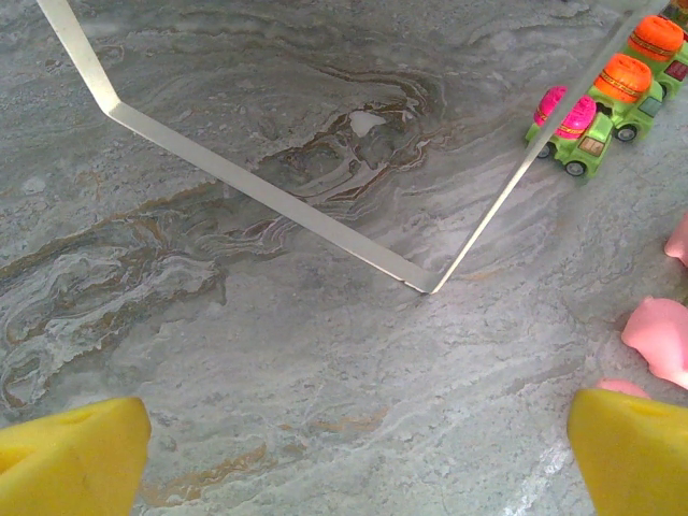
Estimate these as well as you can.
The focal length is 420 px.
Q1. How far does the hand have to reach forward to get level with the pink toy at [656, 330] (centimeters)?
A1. Roughly 9.5 cm.

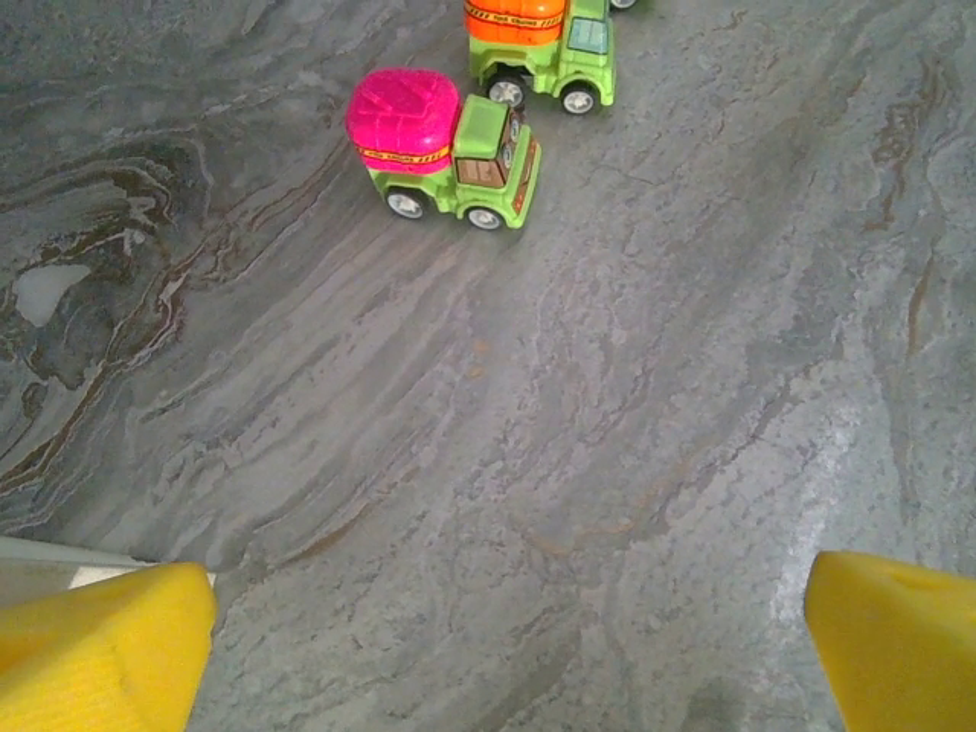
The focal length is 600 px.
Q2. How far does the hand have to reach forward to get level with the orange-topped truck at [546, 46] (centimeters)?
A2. Roughly 13.1 cm.

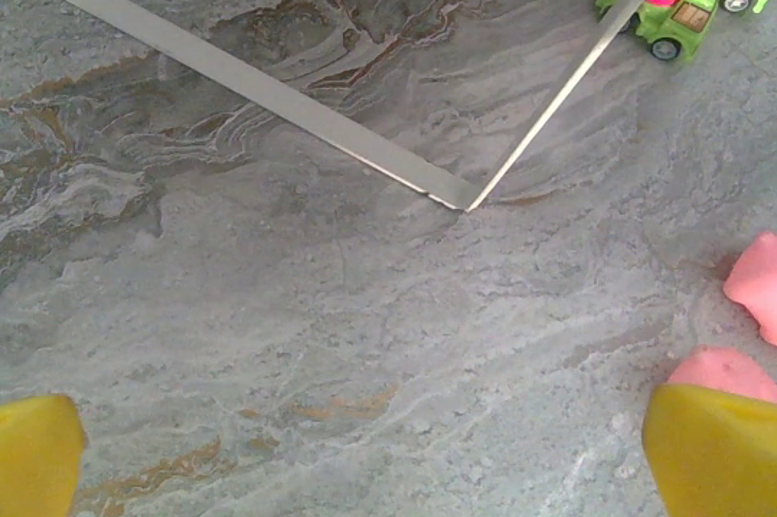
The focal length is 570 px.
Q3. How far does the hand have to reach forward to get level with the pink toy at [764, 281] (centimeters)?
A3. Roughly 9.2 cm.

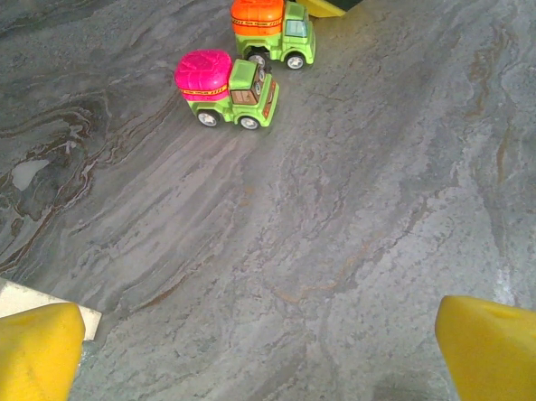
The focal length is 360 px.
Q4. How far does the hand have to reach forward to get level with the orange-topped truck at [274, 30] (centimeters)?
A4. Roughly 14.7 cm.

